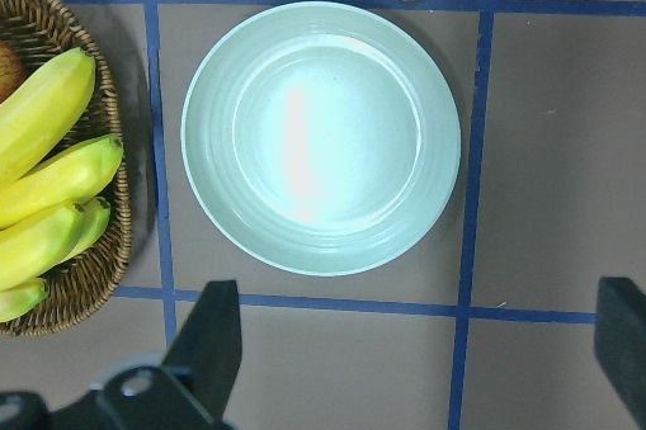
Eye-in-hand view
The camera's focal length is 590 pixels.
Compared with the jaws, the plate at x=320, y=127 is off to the left.
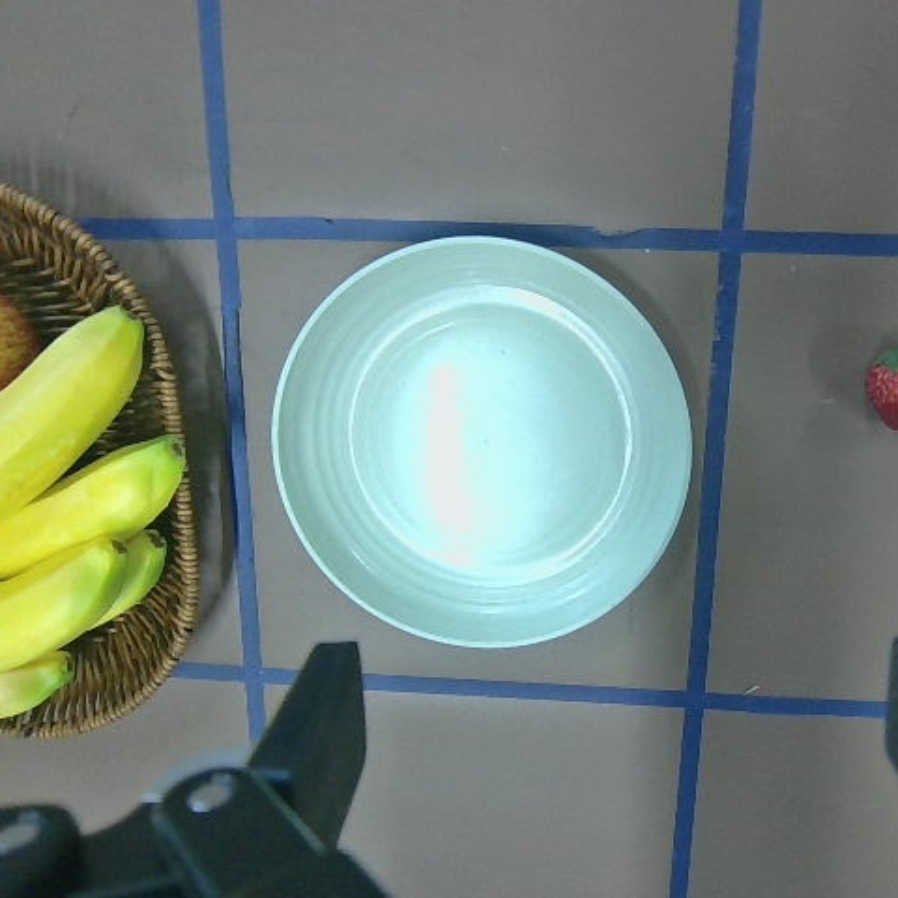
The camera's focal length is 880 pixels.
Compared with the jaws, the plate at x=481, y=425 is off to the left.
